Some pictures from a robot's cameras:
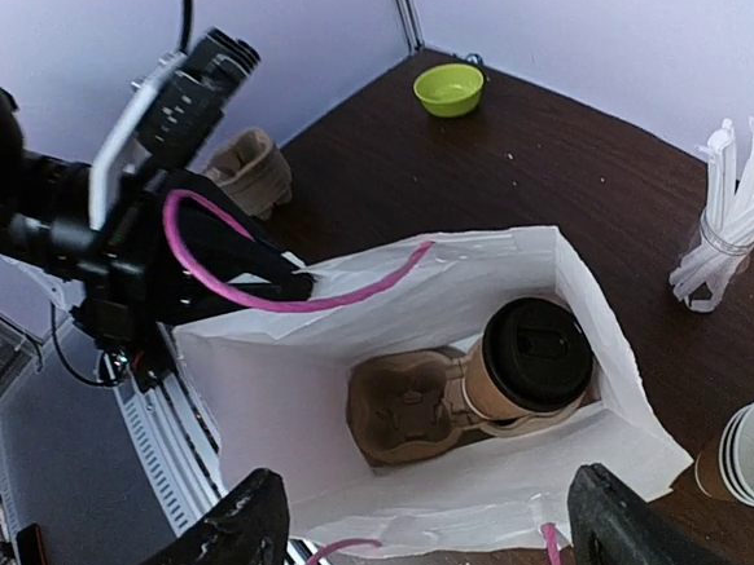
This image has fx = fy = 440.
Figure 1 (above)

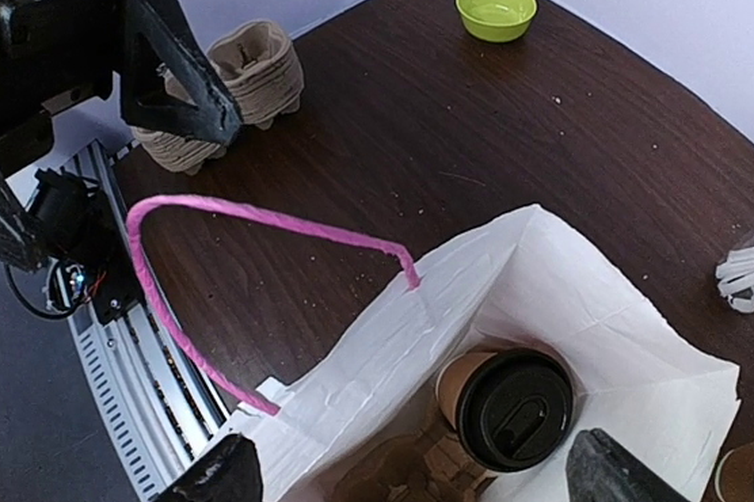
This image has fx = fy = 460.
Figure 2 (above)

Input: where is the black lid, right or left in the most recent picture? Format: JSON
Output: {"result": "right"}
